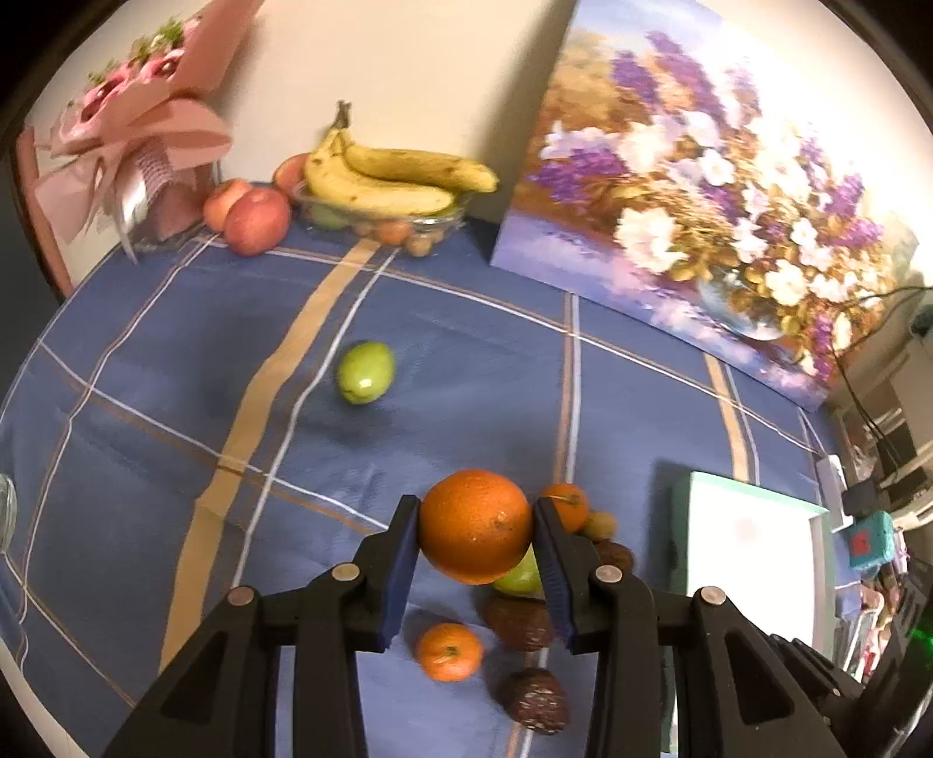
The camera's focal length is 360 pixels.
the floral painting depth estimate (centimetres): 26.8
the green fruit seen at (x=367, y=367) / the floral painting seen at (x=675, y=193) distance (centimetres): 33.6
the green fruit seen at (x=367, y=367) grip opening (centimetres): 3.9
